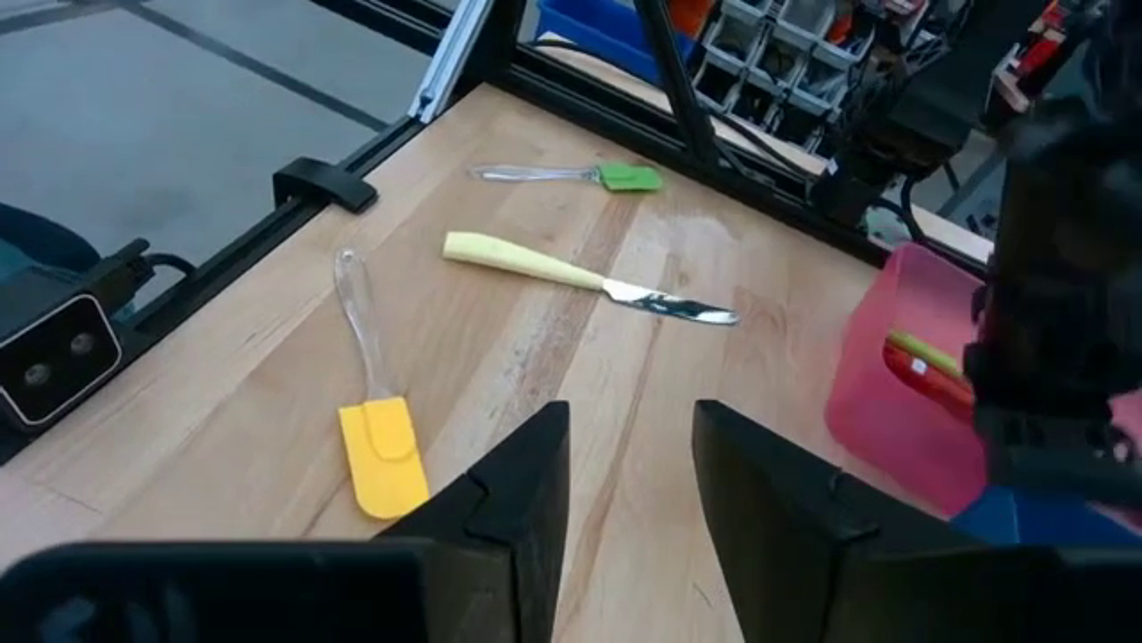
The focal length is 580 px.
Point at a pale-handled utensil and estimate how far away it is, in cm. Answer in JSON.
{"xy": [386, 470], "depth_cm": 25.9}
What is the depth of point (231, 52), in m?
1.715
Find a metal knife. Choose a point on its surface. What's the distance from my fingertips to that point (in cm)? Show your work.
Where the fingertips would meet: pixel (629, 423), depth ≈ 10.9 cm
Metal knife: pixel (477, 249), depth ≈ 37.0 cm
Ahead = object depth - fingertip depth = 37.0 - 10.9 = 26.1 cm
Right of the fingertips ≈ -7.2 cm
Down from the fingertips ≈ -6.6 cm
Straight-line distance = √(ahead² + right² + down²) = √(26.1² + (-7.2)² + (-6.6)²) = 27.9 cm
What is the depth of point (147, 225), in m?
1.216
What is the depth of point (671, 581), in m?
0.274
